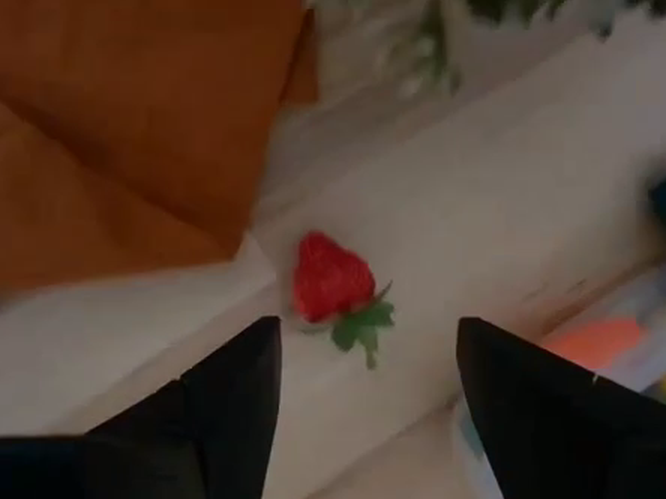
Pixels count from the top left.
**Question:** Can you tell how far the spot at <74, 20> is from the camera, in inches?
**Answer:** 6.1 in

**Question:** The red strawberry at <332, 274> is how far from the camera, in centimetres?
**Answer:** 17.6 cm

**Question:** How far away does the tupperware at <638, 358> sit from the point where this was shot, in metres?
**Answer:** 0.166 m

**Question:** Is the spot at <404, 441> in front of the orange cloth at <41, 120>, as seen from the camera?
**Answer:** No

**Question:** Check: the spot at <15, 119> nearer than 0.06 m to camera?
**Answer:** No

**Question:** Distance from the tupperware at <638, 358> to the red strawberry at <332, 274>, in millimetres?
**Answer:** 110 mm

